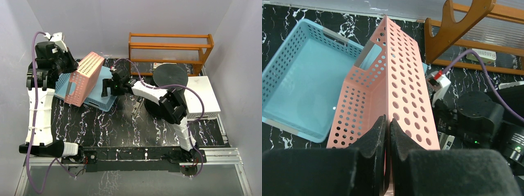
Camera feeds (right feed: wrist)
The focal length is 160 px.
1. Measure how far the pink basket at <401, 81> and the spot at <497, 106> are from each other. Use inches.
6.9 in.
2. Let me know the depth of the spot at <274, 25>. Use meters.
0.509 m.
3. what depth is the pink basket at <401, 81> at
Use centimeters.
19.0 cm.
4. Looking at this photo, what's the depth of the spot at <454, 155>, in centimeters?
3.3 cm.
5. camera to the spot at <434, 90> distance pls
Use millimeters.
381 mm.
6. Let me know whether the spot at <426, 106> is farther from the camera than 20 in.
No.
